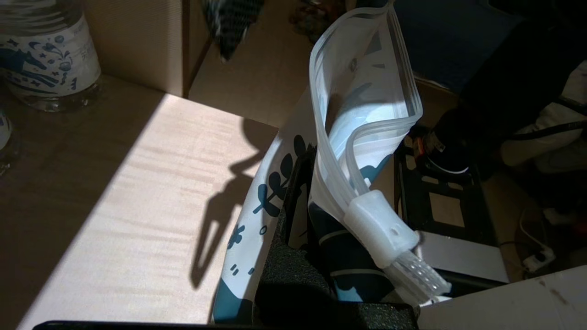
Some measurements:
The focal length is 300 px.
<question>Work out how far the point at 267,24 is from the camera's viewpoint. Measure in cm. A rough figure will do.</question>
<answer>Around 186 cm.</answer>
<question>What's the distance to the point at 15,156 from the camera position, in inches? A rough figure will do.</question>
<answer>Around 9 in.</answer>
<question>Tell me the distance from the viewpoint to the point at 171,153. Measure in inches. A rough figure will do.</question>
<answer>Around 11 in.</answer>
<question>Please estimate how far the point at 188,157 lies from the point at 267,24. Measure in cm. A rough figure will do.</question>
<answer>Around 182 cm.</answer>
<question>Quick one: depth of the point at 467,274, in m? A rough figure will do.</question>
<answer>Around 0.41 m.</answer>
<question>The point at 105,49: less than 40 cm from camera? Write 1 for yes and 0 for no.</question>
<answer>1</answer>
